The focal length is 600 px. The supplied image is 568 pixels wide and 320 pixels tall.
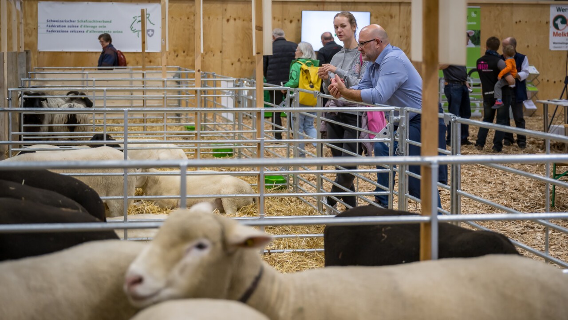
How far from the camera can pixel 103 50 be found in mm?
14141

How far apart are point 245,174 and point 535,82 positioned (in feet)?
46.9

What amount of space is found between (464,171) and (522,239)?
12.0ft

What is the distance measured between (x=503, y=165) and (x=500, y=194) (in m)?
1.66

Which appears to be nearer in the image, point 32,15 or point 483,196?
point 483,196

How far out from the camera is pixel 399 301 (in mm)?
2225

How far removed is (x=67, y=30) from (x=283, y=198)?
10.7 metres

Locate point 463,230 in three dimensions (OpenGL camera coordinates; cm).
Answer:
(88, -35, -293)

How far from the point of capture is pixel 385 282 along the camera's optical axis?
230 cm

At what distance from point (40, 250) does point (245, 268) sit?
978 millimetres

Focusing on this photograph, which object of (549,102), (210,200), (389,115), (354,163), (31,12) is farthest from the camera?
(31,12)

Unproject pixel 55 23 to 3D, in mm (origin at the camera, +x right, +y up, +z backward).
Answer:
(-5860, 3496, -15336)

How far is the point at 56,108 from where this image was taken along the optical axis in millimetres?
4785

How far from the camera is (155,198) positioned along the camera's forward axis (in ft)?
16.2

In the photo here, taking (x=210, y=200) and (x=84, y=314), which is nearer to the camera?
(x=84, y=314)

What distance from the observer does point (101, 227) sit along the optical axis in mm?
2412

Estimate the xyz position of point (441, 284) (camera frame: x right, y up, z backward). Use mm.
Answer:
(601, -476, -2287)

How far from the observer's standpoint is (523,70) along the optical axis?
1126cm

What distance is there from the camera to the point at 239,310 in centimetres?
192

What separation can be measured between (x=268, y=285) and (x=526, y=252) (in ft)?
11.8

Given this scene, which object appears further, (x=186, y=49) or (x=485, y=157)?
(x=186, y=49)

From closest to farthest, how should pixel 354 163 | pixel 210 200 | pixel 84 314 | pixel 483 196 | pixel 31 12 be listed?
pixel 84 314 < pixel 354 163 < pixel 210 200 < pixel 483 196 < pixel 31 12

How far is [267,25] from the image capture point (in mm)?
5090
